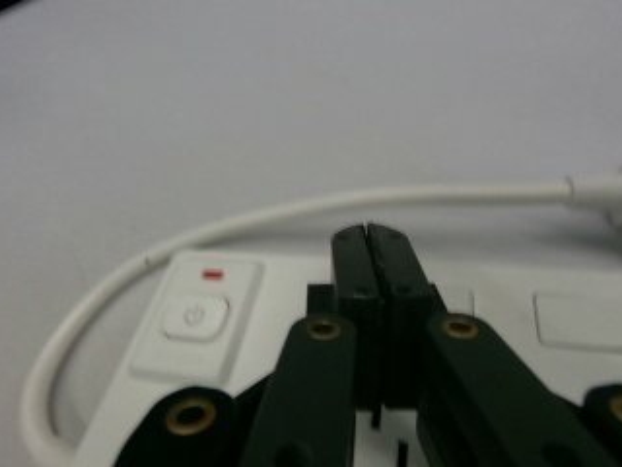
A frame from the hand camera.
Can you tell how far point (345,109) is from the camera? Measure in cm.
21.1
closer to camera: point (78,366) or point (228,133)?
point (78,366)
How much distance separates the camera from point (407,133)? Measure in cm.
19.0
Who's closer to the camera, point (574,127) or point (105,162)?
point (574,127)
